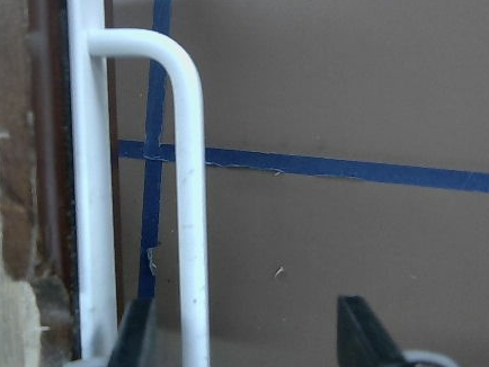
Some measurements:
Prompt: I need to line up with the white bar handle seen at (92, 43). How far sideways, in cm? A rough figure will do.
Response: Just about 4 cm to the left.

